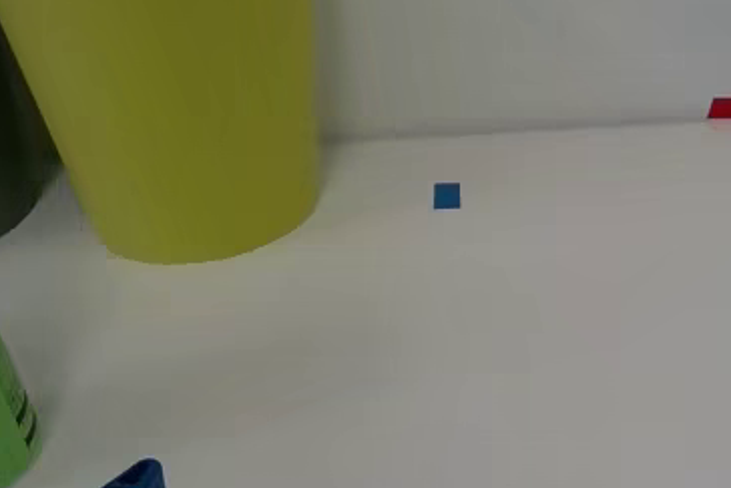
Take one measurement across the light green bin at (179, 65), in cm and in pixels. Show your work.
Physical size ≈ 17.2 cm
Edge pixels: (16, 58), (315, 46)
Size in pixels = √((315 - 16)² + (58 - 46)²) = 299 px
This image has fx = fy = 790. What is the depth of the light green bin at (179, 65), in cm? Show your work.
Depth = focal length × physical size / size in pixels = 790 × 17.2 / 299 = 45.4 cm
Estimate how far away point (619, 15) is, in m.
0.610
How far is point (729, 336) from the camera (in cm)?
42.4
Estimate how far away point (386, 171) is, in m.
0.607
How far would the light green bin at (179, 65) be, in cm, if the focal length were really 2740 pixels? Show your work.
Depth = focal length × physical size / size in pixels = 2740 × 17.2 / 299 = 157.6 cm
